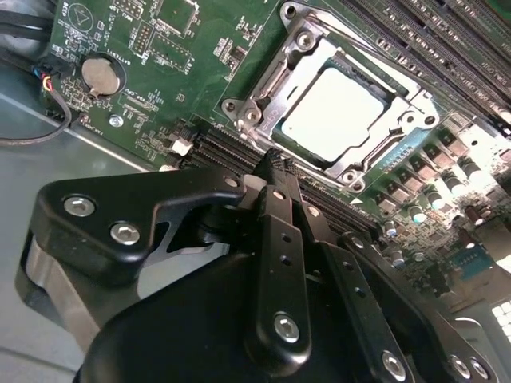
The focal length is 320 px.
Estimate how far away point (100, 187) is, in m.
0.079
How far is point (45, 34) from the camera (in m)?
0.170
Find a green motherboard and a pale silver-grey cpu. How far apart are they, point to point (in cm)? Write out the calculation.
Green motherboard: pixel (160, 48), depth: about 16.1 cm
Pale silver-grey cpu: pixel (339, 108), depth: about 16.3 cm
Difference in the image plane: about 9.7 cm
Depth difference = 16.3 - 16.1 = 0.2 cm
Straight-line distance = sqrt(difference in the image plane^2 + depth difference^2) = sqrt(9.7^2 + 0.2^2) = 9.7 cm
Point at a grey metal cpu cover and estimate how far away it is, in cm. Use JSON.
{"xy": [267, 84], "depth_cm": 16.0}
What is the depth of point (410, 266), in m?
0.244
